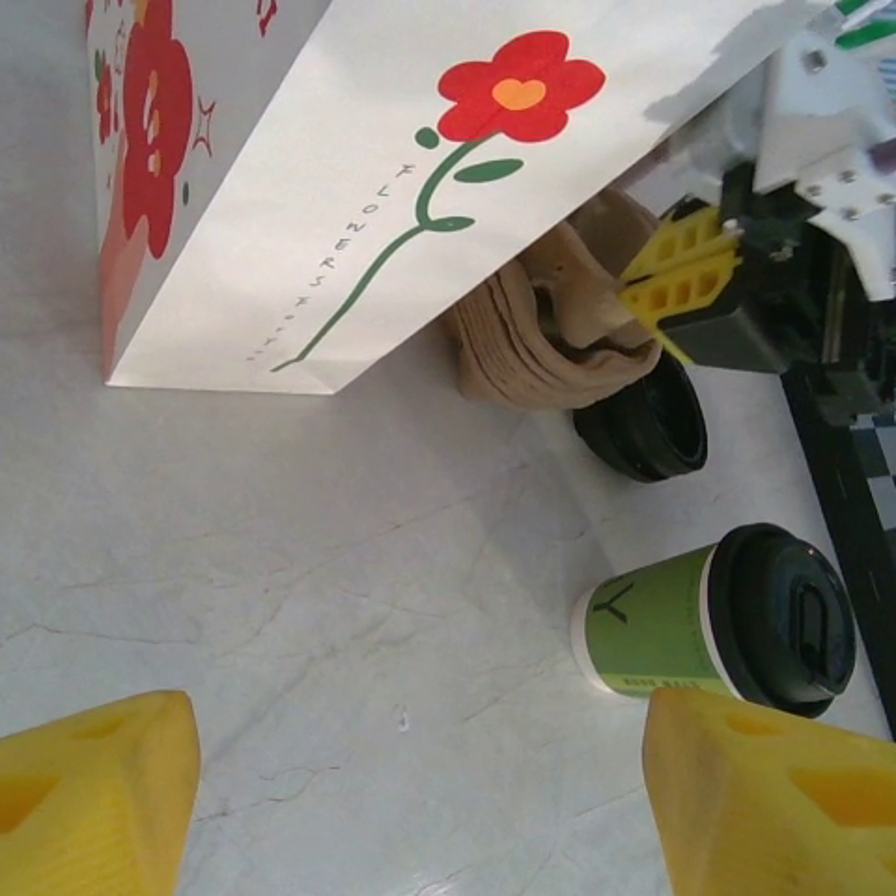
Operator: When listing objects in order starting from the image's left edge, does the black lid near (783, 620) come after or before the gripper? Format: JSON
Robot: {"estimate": "after"}
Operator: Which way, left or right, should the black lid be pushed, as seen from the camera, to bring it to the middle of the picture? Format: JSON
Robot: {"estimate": "left"}
